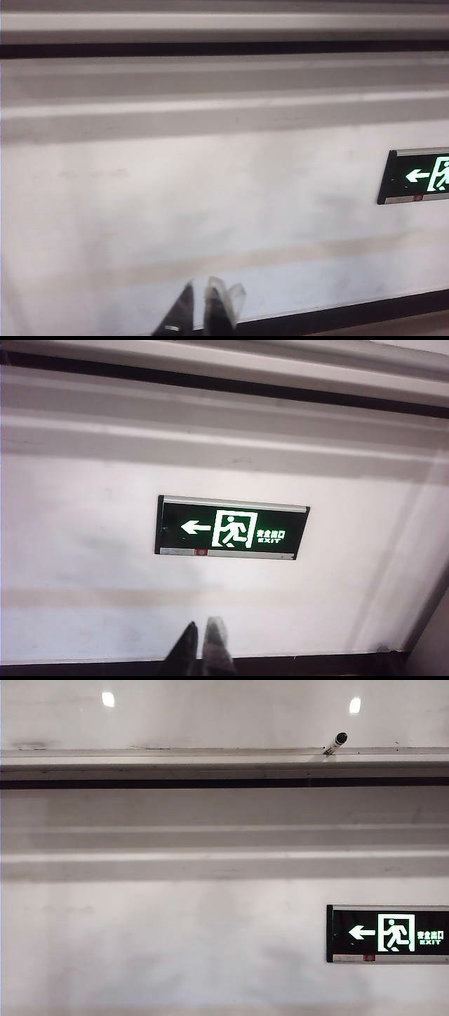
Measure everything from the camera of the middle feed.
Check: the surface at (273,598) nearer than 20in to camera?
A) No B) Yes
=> A)
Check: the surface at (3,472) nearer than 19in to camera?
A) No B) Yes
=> A)
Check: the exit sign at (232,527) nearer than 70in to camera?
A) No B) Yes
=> B)
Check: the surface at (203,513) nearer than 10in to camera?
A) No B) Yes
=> A)
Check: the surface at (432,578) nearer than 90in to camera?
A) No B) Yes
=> B)
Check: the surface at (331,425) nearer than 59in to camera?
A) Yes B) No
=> A)
